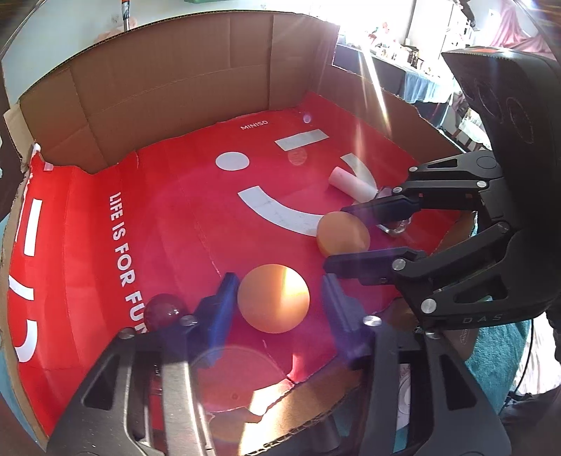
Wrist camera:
What margin of depth does the point at 261,44 have over the dark red ball located at 162,310? Report lengths in m. Number only.
0.086
How do the point at 247,61 and the cardboard box walls located at 168,81 compare, which is closer to the camera?
cardboard box walls located at 168,81
Does the point at 197,102 appear deeper in the image than the point at 363,326?
Yes.
